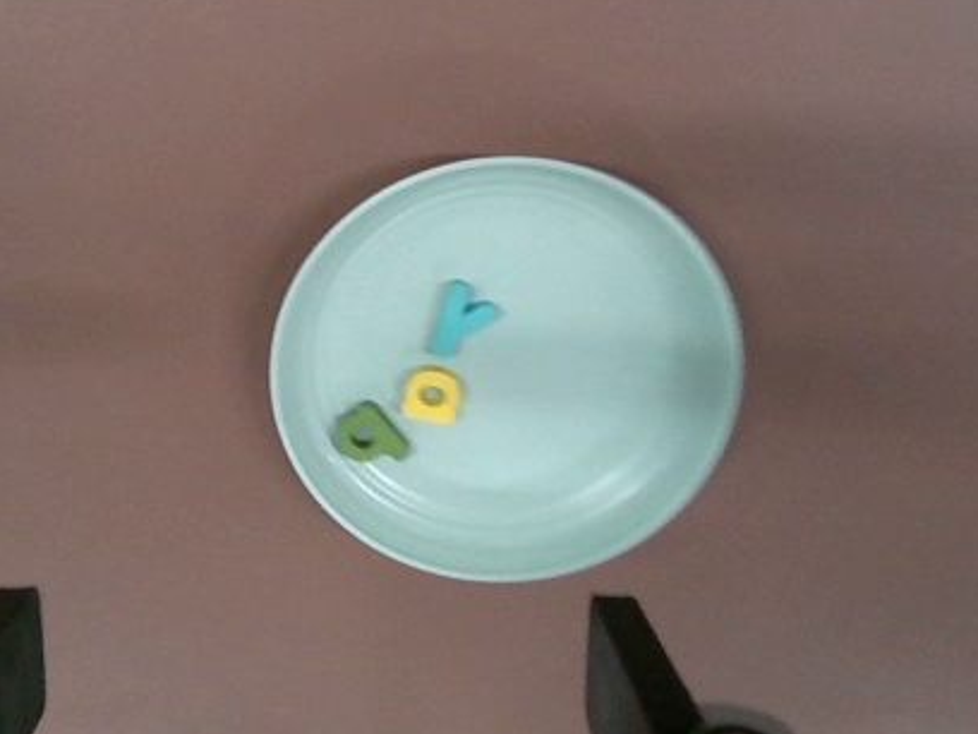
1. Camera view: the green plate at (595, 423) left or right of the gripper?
right
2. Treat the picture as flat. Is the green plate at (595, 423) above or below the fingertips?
above
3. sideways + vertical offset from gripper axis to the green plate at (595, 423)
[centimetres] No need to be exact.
right 11, down 4
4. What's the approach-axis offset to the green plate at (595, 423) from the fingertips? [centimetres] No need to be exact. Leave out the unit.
25
